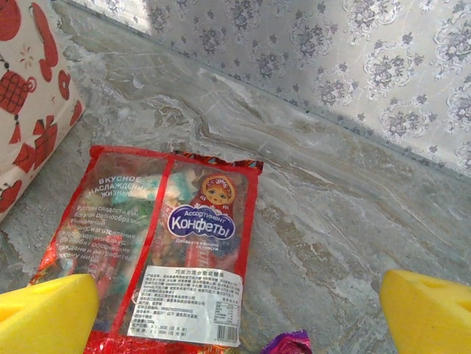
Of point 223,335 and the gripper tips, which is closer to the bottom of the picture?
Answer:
point 223,335
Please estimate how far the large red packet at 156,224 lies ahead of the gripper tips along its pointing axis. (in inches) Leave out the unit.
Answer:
6.8
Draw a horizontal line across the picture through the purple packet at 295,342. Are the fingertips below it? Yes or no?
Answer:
no
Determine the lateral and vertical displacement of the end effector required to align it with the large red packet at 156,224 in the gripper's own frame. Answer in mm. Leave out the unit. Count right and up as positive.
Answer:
[-81, -95]
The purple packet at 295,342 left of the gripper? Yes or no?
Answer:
no
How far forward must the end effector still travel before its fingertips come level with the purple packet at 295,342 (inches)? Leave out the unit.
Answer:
3.6
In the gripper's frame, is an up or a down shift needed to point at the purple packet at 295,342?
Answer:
down
